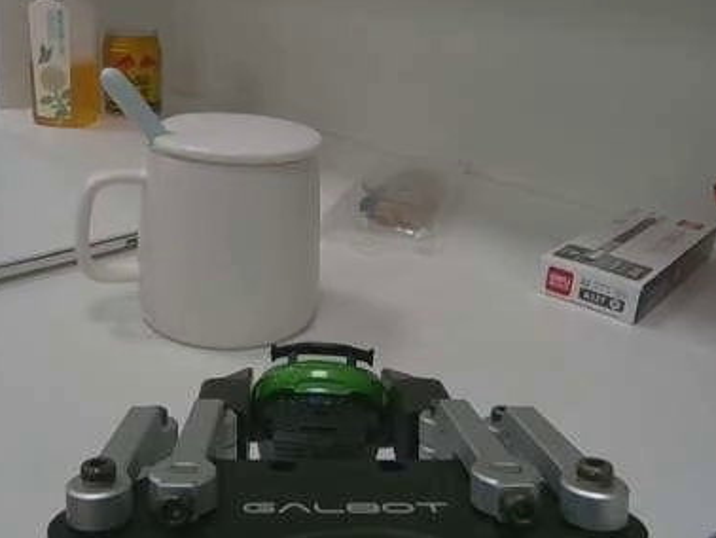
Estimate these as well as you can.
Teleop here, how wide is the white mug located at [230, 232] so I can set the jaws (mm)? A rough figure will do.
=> It's about 116 mm across.
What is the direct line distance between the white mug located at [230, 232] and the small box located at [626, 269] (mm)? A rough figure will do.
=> They're about 229 mm apart.
